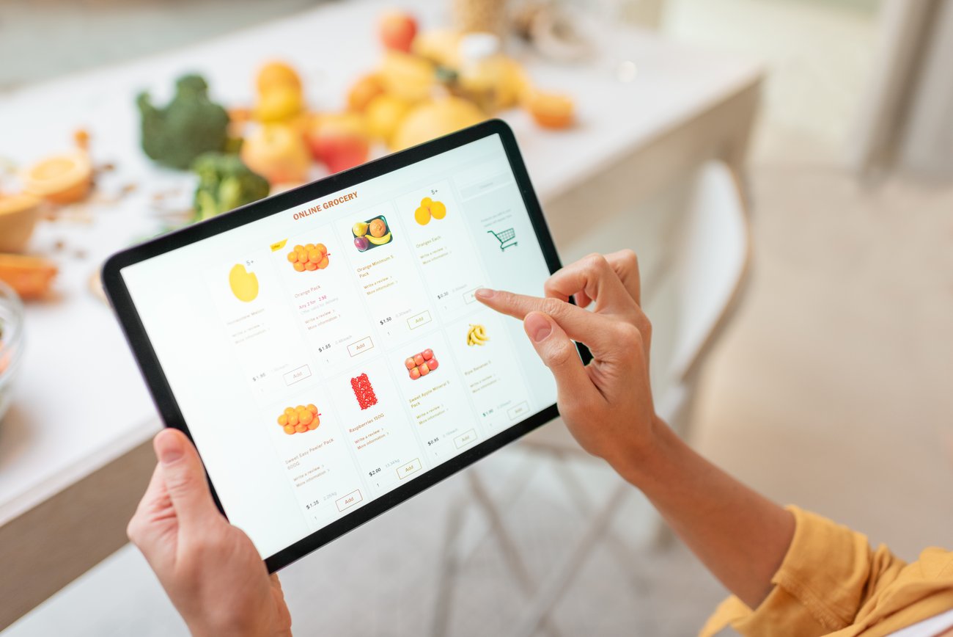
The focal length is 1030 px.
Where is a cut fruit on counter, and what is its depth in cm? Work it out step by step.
Position in the image: (60, 177)
Opposite edges: (23, 184), (92, 172)
Size in the image = sqrt((92 - 23)**2 + (184 - 172)**2) = 70 px
Real size ~ 7.7 cm
Depth = focal length * real size / size in the image = 1030 * 7.7 / 70 = 113.3 cm
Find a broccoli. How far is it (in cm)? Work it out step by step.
Position in the image: (183, 124)
Opposite edges: (143, 150), (215, 103)
Size in the image = sqrt((215 - 143)**2 + (150 - 103)**2) = 86 px
Real size ~ 9.7 cm
Depth = focal length * real size / size in the image = 1030 * 9.7 / 86 = 116.2 cm
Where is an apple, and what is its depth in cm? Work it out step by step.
Position in the image: (339, 141)
Opposite edges: (307, 130), (370, 150)
Size in the image = sqrt((370 - 307)**2 + (150 - 130)**2) = 66 px
Real size ~ 7.4 cm
Depth = focal length * real size / size in the image = 1030 * 7.4 / 66 = 115.5 cm
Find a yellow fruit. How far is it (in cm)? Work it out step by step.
Position in the image: (435, 121)
Opposite edges: (391, 141), (476, 106)
Size in the image = sqrt((476 - 391)**2 + (141 - 106)**2) = 92 px
Real size ~ 10.2 cm
Depth = focal length * real size / size in the image = 1030 * 10.2 / 92 = 114.2 cm
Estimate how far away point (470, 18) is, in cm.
139.0
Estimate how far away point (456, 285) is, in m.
0.833
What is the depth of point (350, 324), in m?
0.803
